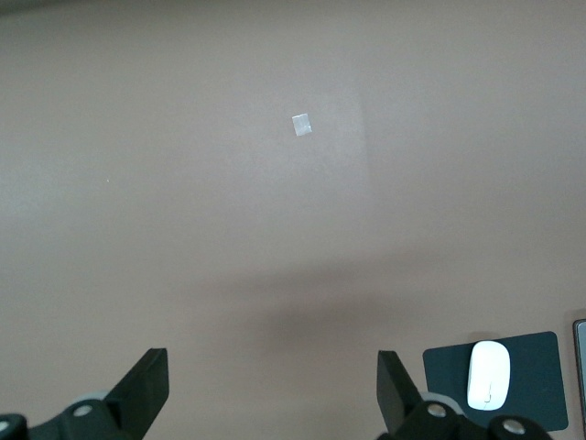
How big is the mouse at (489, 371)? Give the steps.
Physical size ≈ 10.7 cm
Opposite edges: (486, 410), (492, 341)
Size in pixels = sqrt((492 - 486)^2 + (410 - 341)^2) = 69 px
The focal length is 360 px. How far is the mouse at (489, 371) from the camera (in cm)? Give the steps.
Depth = focal length * physical size / size in pixels = 360 * 10.7 / 69 = 55.8 cm
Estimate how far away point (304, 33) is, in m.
0.525
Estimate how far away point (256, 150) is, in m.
0.548
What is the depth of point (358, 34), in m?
0.520
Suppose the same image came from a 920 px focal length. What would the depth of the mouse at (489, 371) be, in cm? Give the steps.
Depth = focal length * physical size / size in pixels = 920 * 10.7 / 69 = 142.7 cm
